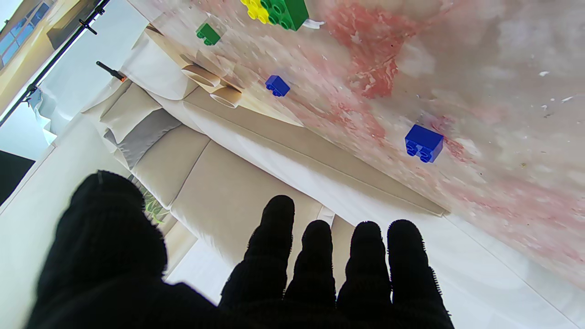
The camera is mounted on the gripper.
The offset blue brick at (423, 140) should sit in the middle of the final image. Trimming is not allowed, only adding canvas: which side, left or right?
right
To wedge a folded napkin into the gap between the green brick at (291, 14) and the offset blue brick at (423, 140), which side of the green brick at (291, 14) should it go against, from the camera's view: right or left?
right
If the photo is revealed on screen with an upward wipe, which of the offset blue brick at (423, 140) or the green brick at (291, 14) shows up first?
the offset blue brick
